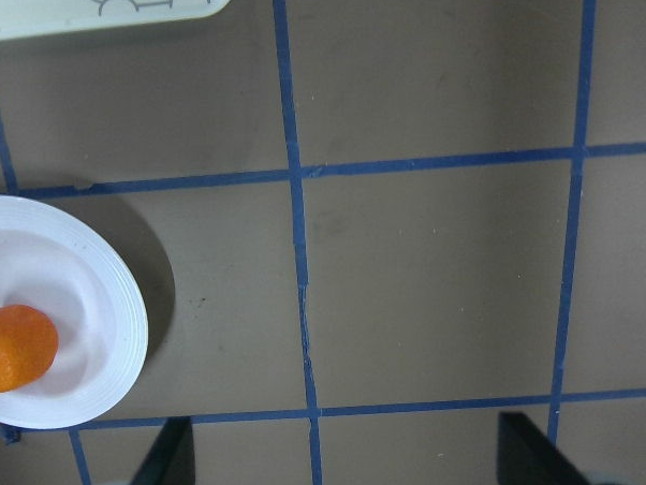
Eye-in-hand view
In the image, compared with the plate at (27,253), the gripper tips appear lower.
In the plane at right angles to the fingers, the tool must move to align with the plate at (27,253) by 255 mm left and 20 mm up.
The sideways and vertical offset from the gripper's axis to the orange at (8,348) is 253 mm left and 52 mm down.
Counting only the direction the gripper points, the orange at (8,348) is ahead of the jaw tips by 238 mm.
